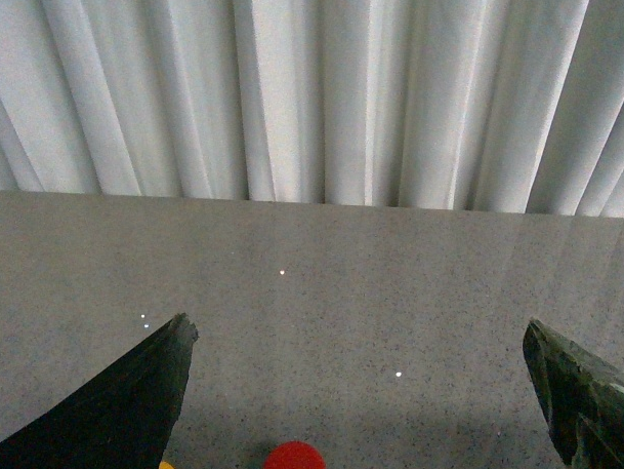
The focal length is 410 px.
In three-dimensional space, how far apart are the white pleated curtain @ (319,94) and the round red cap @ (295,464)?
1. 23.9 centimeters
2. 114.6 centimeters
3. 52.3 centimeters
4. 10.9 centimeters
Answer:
3
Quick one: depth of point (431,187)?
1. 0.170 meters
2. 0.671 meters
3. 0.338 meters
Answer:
2
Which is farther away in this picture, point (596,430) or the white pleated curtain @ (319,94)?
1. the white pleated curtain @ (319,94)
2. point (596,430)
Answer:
1
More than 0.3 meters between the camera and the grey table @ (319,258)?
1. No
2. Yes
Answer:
2
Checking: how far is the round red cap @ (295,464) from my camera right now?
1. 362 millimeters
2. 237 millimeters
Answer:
2
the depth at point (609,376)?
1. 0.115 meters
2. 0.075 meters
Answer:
2
